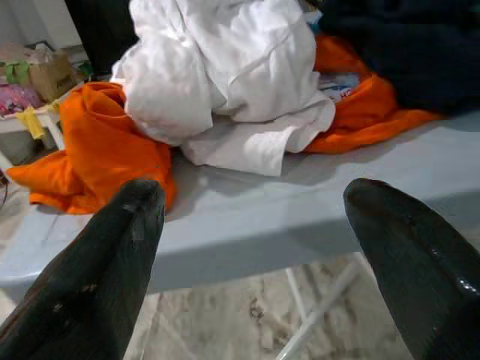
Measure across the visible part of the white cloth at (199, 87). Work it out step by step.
Physical size ≈ 13.5 cm
Edges: (124, 87), (316, 87)
Size in the image = 316 − 124 = 192 px
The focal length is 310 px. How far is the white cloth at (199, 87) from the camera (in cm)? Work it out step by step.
Distance from the camera = focal length × physical size / size in the image = 310 × 13.5 / 192 = 21.8 cm
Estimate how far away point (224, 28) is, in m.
0.234
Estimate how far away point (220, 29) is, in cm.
23.1
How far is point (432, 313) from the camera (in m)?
0.063
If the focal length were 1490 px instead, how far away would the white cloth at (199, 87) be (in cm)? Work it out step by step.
Distance from the camera = focal length × physical size / size in the image = 1490 × 13.5 / 192 = 104.8 cm
